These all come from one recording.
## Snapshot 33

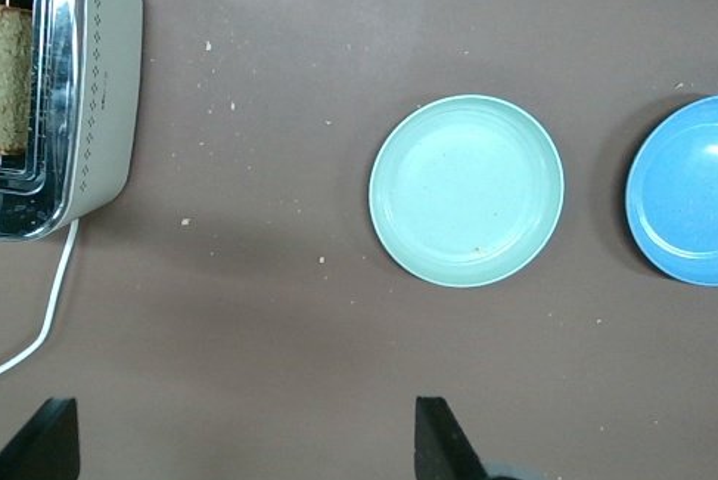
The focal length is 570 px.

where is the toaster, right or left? Left
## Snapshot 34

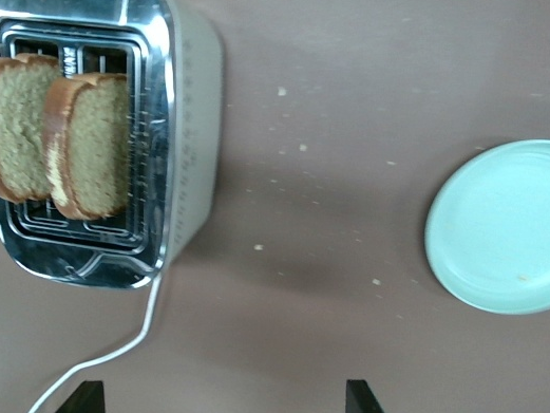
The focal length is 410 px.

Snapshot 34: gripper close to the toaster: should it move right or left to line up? Left
